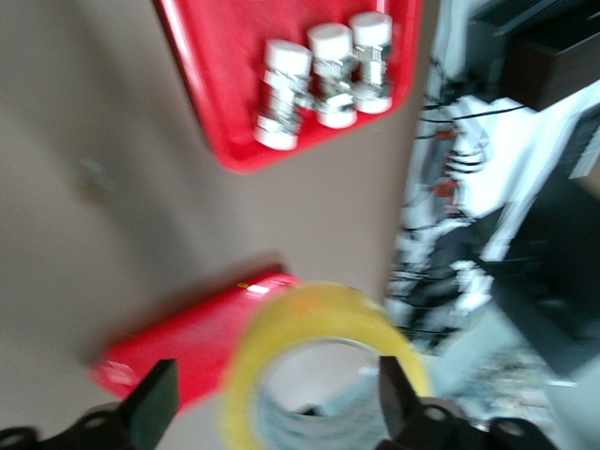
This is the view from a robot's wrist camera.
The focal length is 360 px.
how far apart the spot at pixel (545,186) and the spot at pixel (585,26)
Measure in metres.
around 0.533m

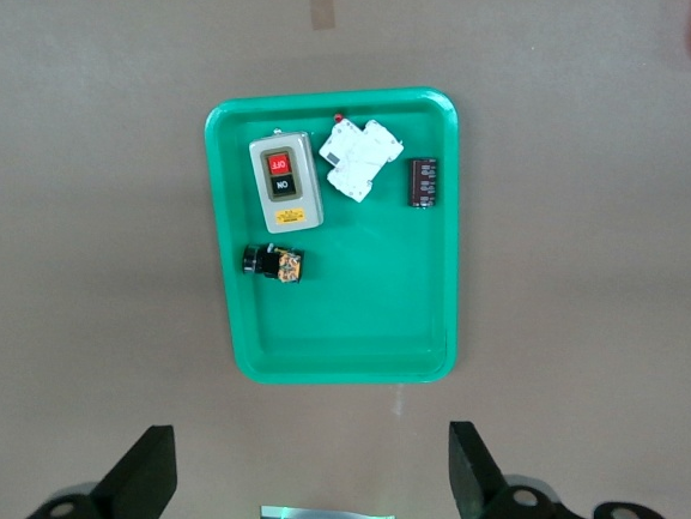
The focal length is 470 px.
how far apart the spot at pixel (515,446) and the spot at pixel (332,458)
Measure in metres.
around 0.242m

